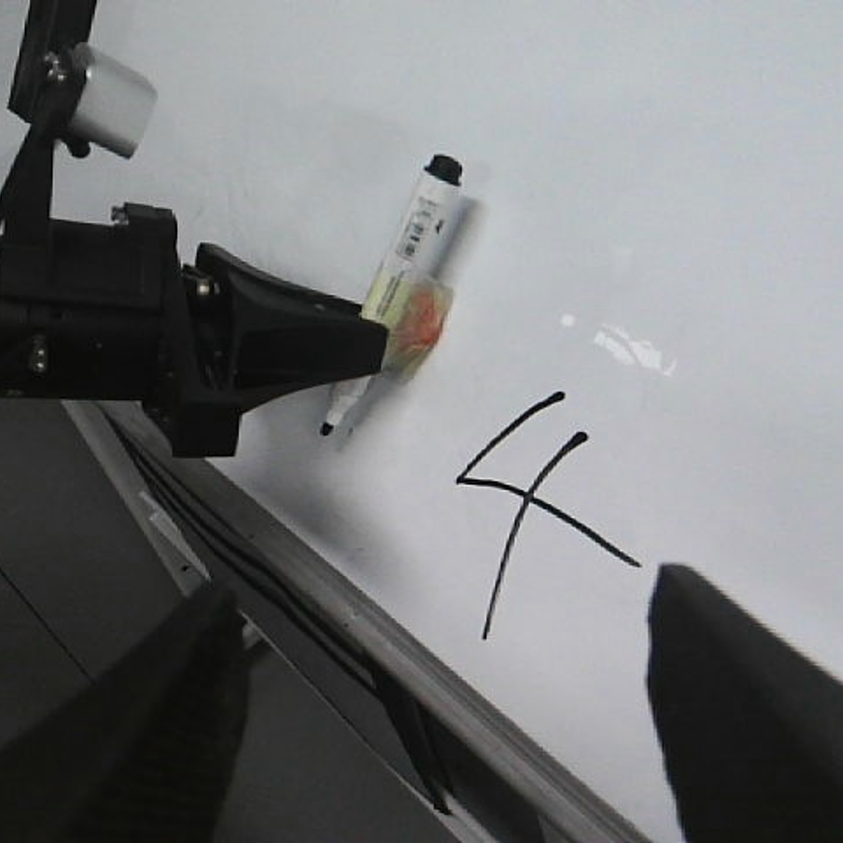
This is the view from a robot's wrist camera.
[request] Looking at the image, how far left or right of the fingertips is the white marker at pixel <413, 255>?
[reply] 0.010 m to the left
[request] From the tips of the fingers, how far forward along the approach axis is the white marker at pixel <413, 255>?
[reply] 0.256 m
